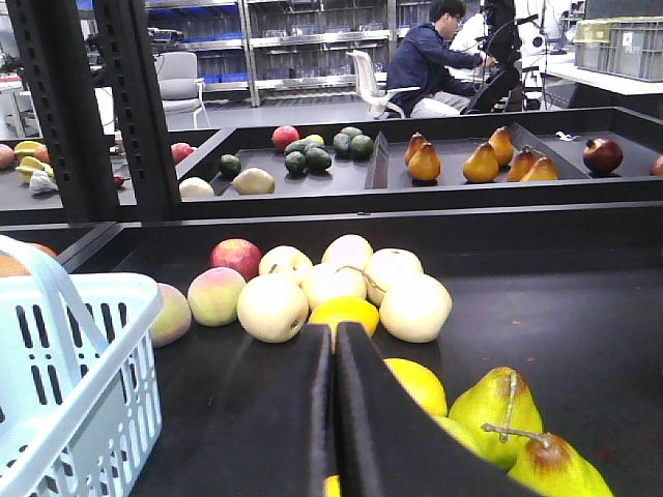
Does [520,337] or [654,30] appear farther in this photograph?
[654,30]

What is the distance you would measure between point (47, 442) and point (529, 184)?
2.690 ft

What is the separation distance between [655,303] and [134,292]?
0.62 metres

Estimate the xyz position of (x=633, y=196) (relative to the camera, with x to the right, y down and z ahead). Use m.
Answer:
(0.521, -0.066, 0.888)

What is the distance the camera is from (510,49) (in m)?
2.27

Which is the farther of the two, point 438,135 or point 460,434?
point 438,135

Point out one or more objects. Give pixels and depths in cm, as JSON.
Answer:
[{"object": "yellow lemon", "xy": [344, 312], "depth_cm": 57.9}, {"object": "basket", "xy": [73, 383], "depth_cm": 32.5}]

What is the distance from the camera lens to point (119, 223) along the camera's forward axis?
2.868 feet

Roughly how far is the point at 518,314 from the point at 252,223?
0.42m

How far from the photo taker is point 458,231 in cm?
81.5

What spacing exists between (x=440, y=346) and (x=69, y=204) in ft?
2.18

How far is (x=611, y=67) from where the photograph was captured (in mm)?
2220

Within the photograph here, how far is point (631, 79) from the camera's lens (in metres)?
2.07

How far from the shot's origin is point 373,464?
2.57 inches

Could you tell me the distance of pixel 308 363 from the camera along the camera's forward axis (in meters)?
0.10

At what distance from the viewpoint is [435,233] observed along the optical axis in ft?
2.68

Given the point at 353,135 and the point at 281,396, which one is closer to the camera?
the point at 281,396

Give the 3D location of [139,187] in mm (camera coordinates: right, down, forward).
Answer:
(-317, -77, 854)
